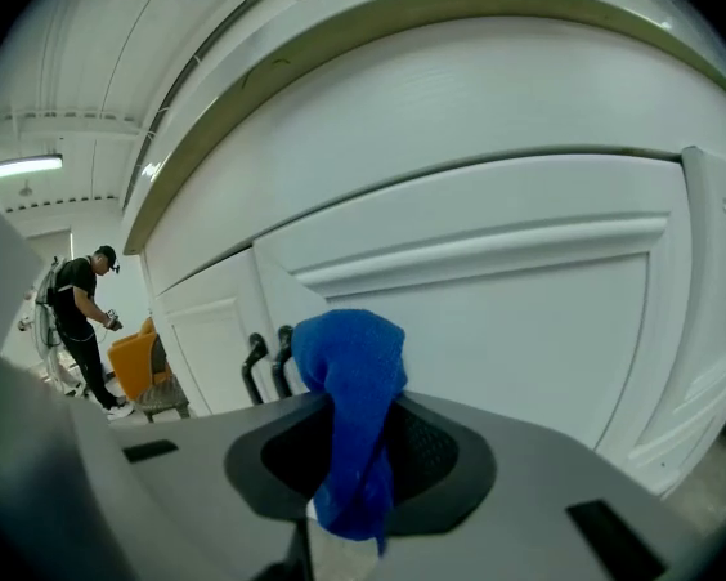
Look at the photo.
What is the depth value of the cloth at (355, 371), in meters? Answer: 0.084 m.
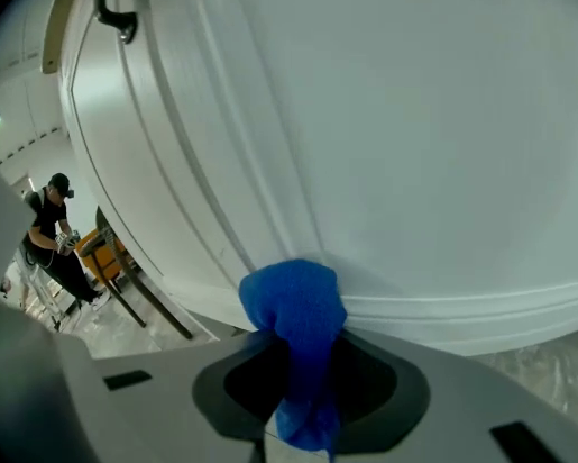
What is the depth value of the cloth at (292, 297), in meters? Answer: 0.087 m.
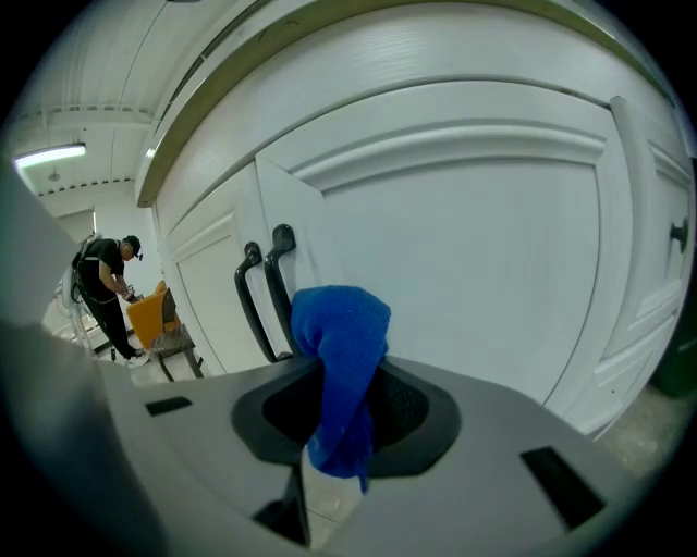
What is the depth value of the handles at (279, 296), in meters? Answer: 0.098 m.
